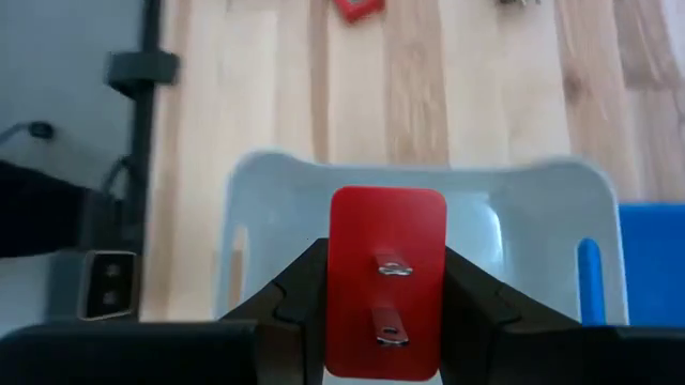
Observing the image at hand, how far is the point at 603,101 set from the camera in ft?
0.837

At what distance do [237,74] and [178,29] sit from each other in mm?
71

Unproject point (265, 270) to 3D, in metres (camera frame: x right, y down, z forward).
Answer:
(-0.051, 0.050, 0.230)

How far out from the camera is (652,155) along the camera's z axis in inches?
9.67

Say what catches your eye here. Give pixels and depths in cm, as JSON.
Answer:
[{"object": "pale grey tray", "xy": [514, 214], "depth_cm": 24.0}, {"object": "red rectangular block", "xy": [387, 231], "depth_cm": 8.1}]

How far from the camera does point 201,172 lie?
27.0 centimetres

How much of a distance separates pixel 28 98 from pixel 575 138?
63.42 inches

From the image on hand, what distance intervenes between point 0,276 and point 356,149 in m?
1.091

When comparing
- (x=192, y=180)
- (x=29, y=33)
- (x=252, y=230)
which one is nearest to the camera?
(x=252, y=230)

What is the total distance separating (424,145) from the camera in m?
0.260

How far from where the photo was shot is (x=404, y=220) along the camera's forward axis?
8.1 cm

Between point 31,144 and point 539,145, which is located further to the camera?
point 31,144

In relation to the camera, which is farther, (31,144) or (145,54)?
(31,144)

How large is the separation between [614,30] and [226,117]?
0.309 metres

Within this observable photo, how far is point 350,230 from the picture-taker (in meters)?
0.081

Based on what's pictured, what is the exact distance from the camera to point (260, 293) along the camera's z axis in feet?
0.227

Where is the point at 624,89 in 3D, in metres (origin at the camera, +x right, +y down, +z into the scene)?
(0.210, -0.079, 0.255)

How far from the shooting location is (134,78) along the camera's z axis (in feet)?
0.923
